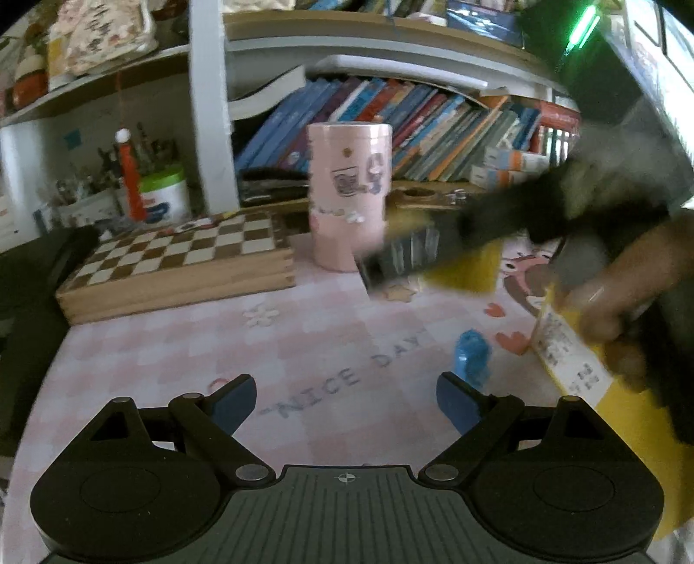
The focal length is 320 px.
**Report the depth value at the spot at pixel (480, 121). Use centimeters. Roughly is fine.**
51

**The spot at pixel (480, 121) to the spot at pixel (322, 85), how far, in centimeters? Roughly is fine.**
30

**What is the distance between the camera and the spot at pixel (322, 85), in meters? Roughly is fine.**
0.43

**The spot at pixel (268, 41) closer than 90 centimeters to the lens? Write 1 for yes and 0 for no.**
1

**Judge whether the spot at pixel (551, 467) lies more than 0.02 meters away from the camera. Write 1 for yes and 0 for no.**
1

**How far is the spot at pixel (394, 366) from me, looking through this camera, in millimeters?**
245

